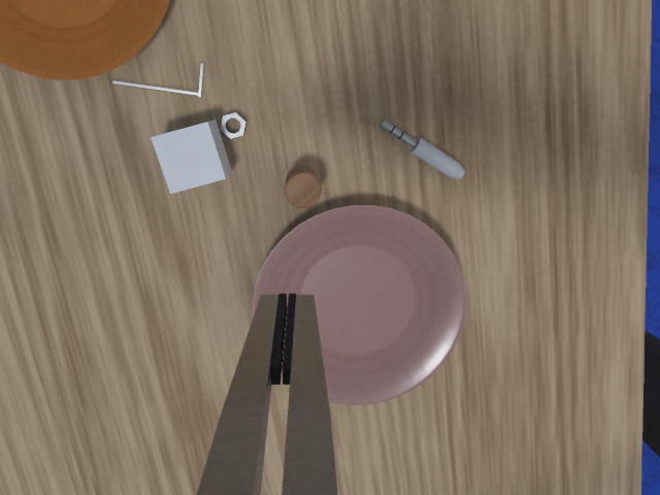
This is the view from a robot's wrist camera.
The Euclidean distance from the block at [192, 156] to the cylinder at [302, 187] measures 7.4 centimeters.
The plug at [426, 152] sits 38.8 centimeters from the camera.
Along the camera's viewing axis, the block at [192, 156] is 35.4 centimeters out.
